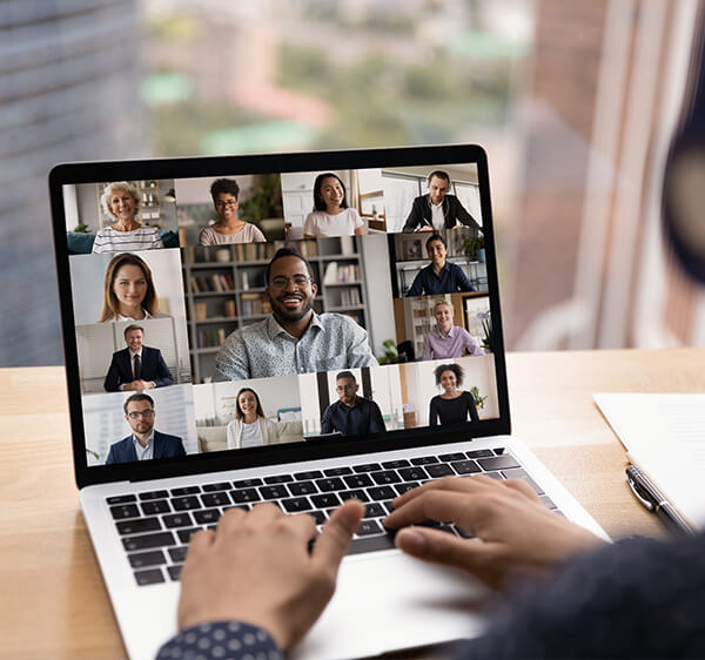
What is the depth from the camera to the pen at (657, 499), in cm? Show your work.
Edges: (627, 466), (685, 531)
True span across the line of sight ≈ 7.6 cm
Apparent span = sqrt((685 - 627)^2 + (531 - 466)^2) = 87 px
Focal length ≈ 750 px
Depth = focal length * true span / apparent span = 750 * 7.6 / 87 = 65.5 cm
